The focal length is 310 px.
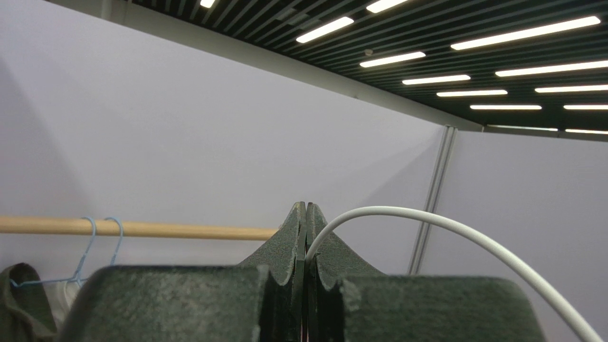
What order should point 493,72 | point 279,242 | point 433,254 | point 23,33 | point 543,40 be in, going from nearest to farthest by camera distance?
1. point 279,242
2. point 23,33
3. point 433,254
4. point 543,40
5. point 493,72

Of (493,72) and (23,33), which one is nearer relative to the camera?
(23,33)

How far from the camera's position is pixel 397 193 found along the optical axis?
3.324 feet

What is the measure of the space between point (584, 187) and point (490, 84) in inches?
121.34

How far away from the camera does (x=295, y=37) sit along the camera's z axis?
10.846ft

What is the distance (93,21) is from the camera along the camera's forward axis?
22.31 inches

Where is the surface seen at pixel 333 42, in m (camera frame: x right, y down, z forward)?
(0.269, -1.385, 3.252)

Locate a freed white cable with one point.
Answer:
(400, 210)

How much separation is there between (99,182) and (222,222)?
0.275m

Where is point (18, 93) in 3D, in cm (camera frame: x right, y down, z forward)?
(-51.1, -14.2, 53.9)

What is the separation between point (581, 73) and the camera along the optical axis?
2.626 m

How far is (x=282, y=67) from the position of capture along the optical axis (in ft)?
13.263

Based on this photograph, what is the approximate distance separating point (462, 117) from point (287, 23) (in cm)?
296.6

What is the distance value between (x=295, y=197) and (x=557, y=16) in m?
2.453

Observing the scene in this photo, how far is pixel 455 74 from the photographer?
3.297 m

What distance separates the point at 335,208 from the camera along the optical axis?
2.993ft

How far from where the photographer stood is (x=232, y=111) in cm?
71.8

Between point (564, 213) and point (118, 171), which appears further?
point (564, 213)
